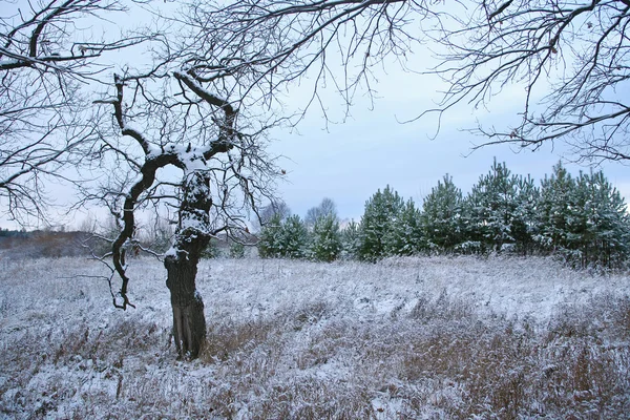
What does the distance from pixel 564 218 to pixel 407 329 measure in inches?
597

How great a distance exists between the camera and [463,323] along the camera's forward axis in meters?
6.89

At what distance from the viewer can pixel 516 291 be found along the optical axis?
33.1 feet

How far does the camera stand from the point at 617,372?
15.1 ft

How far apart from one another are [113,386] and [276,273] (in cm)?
994

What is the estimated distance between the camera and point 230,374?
548 centimetres

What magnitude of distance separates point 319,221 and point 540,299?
17450 millimetres

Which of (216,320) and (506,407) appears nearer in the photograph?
(506,407)

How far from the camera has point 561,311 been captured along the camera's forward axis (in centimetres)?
783

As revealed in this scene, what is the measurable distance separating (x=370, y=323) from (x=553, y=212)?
49.6 ft

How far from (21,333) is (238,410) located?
22.2 feet

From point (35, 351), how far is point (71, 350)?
2.02 feet

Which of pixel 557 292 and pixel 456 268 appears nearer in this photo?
pixel 557 292

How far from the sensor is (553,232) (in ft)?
60.4

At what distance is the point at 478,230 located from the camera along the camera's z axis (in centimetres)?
2022

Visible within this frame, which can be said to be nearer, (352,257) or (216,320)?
(216,320)

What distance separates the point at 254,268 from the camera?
1706 centimetres

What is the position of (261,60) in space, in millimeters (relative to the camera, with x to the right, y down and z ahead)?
(-427, -1205, 3111)

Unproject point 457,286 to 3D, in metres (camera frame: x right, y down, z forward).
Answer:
(4.02, 2.15, 10.93)

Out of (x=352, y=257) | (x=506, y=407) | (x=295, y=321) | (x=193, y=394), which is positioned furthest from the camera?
(x=352, y=257)

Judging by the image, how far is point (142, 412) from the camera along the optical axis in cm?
436

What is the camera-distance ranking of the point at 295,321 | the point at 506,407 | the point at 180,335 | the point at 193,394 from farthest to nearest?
the point at 295,321 → the point at 180,335 → the point at 193,394 → the point at 506,407

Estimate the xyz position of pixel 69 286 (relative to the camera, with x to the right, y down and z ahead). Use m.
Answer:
(-8.23, 2.55, 12.96)
